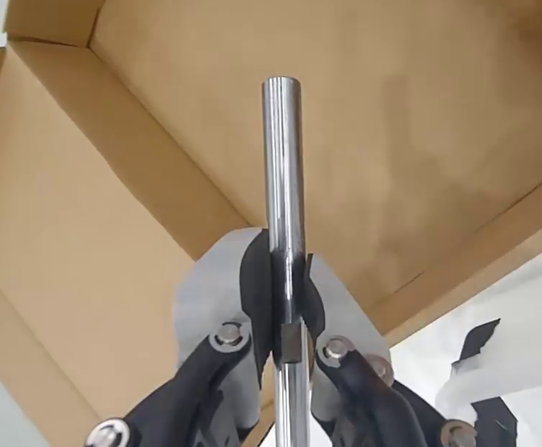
Query: What's the distance from my viewpoint to the surface at [199, 235] (cm)?
Result: 22.4 centimetres from the camera.
Query: What's the distance from my viewpoint to the surface at [179, 207] (cm)?
Result: 23.1 centimetres from the camera.
Query: What's the distance from my viewpoint to the surface at [238, 73] (cm)?
Result: 23.7 centimetres from the camera.
Query: What's the distance from my viewpoint to the surface at [260, 53] (cm)?
Result: 22.7 centimetres from the camera.
Query: What's the distance from my viewpoint to the surface at [296, 60] (cm)?
Result: 21.7 centimetres from the camera.
Query: What's the distance from my viewpoint to the surface at [399, 359] (cm)?
Result: 22.9 centimetres from the camera.
Query: Find the depth of the surface at [167, 258]. I need it in cm.
Result: It's about 21.9 centimetres away.
